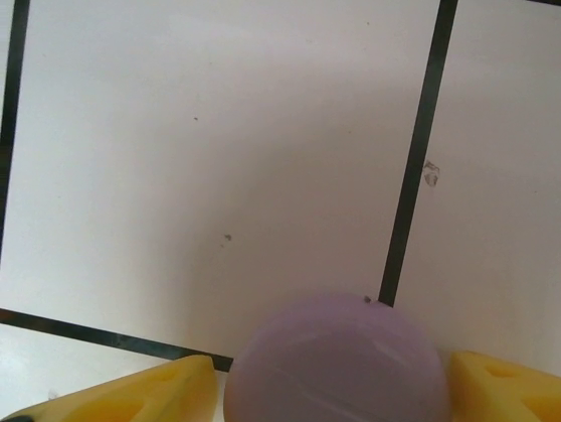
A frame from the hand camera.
the rounded lilac case at 337,385 fingertip range - 1.4 centimetres
